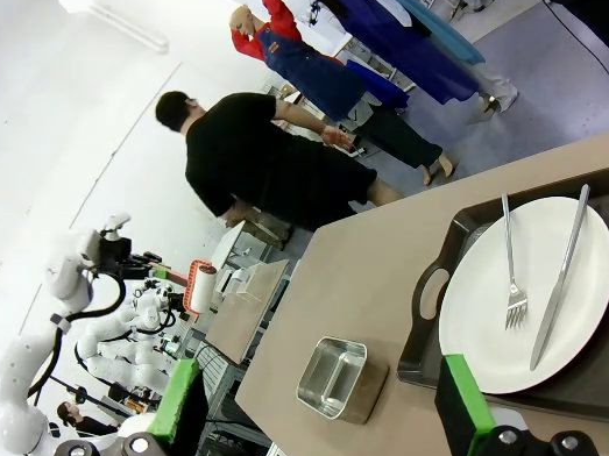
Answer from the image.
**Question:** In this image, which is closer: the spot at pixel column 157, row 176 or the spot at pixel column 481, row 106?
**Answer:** Between the spot at pixel column 157, row 176 and the spot at pixel column 481, row 106, the lens is nearest to the spot at pixel column 481, row 106.

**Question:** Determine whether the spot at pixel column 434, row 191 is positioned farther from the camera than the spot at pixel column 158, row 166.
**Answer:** No.

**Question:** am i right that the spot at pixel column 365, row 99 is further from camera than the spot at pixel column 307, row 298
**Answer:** Yes.

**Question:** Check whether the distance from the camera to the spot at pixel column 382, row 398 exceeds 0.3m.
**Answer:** Yes.

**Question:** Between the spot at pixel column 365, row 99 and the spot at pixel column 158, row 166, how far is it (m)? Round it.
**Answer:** The spot at pixel column 158, row 166 and the spot at pixel column 365, row 99 are 3.2m apart.

